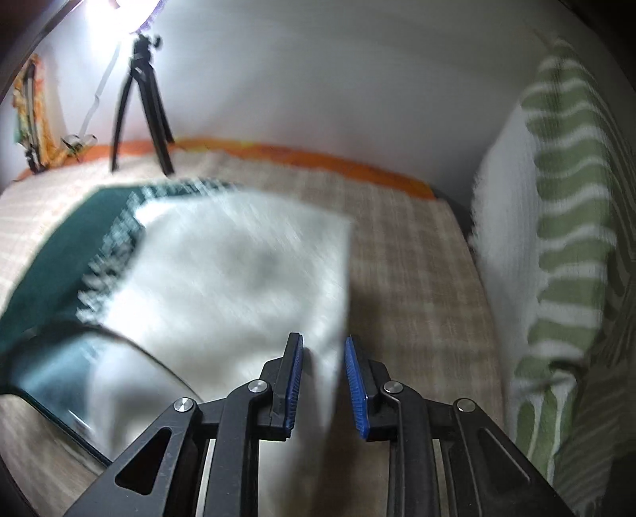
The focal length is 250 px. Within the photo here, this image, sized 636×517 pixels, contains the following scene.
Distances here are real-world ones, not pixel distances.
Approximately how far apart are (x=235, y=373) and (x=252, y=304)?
35 mm

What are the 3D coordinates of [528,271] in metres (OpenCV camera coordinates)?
(0.225, -0.004, 0.196)

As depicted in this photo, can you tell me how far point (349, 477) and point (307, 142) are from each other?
37.7cm

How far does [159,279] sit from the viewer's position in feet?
0.366

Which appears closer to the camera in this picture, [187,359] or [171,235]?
[187,359]

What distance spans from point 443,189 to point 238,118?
0.334 meters

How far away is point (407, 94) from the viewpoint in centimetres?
24.0

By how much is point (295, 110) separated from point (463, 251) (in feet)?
0.920

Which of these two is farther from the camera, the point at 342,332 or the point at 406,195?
the point at 406,195

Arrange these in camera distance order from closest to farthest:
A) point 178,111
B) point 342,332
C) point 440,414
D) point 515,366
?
point 440,414
point 342,332
point 515,366
point 178,111

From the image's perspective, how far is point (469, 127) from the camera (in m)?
0.252

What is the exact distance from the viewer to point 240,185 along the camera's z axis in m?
0.235

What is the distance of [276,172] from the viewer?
26.1cm

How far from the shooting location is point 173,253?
121 mm

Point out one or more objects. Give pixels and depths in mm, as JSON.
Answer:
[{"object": "cloth", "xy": [223, 278], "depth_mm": 121}]

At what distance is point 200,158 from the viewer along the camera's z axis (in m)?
0.254

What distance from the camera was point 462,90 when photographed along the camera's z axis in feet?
0.698

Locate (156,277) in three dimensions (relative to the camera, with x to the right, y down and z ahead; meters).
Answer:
(-0.089, 0.001, 0.112)
